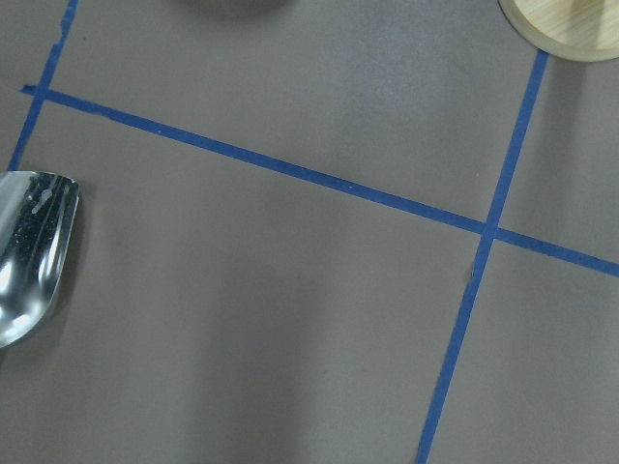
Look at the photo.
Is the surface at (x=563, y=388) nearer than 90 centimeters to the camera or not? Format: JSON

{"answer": true}

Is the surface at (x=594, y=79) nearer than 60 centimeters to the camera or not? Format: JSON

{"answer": true}

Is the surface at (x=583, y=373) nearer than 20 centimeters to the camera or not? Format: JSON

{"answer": false}

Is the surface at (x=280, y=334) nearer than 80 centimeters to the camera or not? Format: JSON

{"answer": true}

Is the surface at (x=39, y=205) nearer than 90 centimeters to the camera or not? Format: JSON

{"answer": true}

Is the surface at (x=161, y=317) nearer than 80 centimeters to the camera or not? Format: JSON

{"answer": true}

